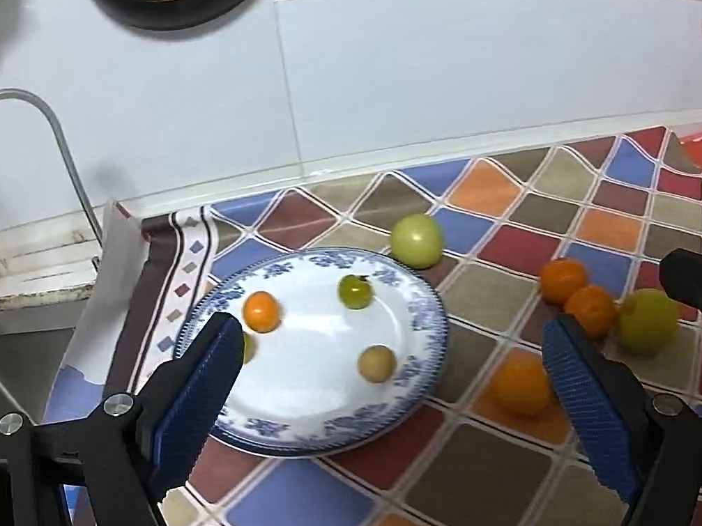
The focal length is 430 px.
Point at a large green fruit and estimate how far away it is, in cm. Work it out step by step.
Pixel: (417, 240)
Endpoints: (390, 242), (444, 242)
Apparent size = 444 - 390 = 54 px
True size: about 4.9 cm
Distance from the camera = focal length * true size / apparent size = 430 * 4.9 / 54 = 39.0 cm
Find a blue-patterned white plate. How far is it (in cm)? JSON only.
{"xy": [328, 426], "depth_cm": 24.3}
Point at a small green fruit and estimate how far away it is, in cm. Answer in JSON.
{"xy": [354, 290], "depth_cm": 34.0}
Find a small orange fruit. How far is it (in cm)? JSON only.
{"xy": [262, 311], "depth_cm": 32.0}
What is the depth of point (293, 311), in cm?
34.9
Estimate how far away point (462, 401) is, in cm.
26.3
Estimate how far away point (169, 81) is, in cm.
39.5
